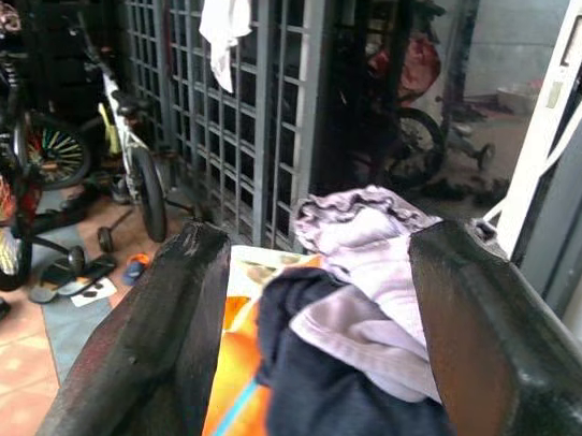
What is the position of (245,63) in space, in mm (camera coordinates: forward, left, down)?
(1316, 139, -471)

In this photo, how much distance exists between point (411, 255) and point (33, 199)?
161.1 centimetres

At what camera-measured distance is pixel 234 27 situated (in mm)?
1270

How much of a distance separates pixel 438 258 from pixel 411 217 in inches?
10.44

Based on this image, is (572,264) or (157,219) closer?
(572,264)

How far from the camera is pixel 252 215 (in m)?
1.485

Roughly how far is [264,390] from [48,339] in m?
1.146

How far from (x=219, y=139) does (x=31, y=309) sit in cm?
81.8

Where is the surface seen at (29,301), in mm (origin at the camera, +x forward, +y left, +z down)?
(1311, 796, 253)

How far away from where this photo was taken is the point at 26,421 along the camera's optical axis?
3.261 ft

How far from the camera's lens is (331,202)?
0.362 metres

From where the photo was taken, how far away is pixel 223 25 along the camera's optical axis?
1.283 metres

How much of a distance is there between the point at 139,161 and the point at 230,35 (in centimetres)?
54.3

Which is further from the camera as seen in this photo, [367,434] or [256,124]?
[256,124]

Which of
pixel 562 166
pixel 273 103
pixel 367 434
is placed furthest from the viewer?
pixel 273 103

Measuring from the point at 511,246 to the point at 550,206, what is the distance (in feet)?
0.637

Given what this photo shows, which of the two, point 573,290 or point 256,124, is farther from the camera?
point 256,124

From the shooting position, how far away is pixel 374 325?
276 mm

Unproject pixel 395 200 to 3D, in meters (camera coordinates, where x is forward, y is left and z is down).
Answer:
(0.361, -0.087, -0.015)

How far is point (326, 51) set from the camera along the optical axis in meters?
1.059

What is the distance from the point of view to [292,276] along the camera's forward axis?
1.080 ft

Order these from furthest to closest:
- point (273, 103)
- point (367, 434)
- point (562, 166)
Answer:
point (273, 103) > point (562, 166) > point (367, 434)

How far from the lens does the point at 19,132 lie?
1416mm
